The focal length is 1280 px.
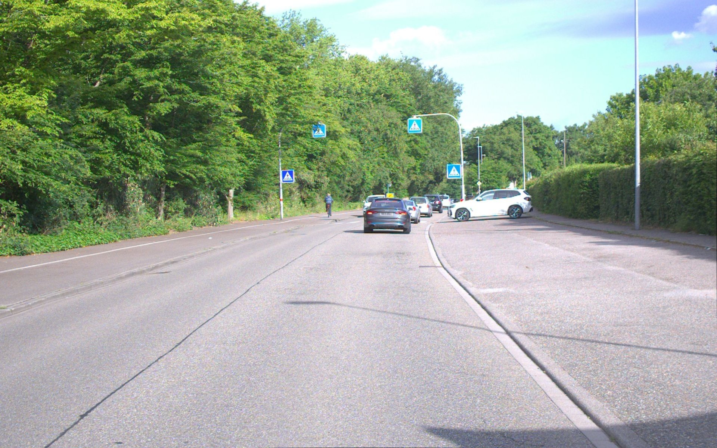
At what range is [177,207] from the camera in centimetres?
5997

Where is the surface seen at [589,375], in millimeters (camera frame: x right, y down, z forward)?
(1936, 1287, 10627)

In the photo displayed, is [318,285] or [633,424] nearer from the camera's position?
[633,424]

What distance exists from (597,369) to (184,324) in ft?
21.0

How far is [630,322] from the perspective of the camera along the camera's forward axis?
14.3 metres

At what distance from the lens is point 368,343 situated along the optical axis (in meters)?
13.4

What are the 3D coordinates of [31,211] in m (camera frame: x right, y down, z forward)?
(-8.79, -0.21, 34.68)

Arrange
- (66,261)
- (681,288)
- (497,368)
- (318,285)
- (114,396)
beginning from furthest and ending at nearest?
(66,261) > (318,285) > (681,288) > (497,368) > (114,396)

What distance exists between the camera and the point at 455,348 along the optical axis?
12753 millimetres

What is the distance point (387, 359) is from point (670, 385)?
3.02 metres

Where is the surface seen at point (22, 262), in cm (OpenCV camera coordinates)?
(-777, 100, 2984)

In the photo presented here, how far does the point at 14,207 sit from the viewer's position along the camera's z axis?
34.9 meters

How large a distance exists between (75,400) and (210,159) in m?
50.7

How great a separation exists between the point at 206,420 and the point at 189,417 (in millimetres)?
182

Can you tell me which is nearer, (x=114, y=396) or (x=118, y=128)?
(x=114, y=396)

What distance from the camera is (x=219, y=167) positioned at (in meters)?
61.2

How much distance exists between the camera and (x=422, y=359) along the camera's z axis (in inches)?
474

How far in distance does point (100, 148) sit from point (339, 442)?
35.1 meters

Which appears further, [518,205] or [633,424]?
[518,205]

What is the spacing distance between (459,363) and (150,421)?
3.61 metres

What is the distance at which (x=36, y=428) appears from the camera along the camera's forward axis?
352 inches

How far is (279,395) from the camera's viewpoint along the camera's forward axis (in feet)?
32.6

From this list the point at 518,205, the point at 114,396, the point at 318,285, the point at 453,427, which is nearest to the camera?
the point at 453,427
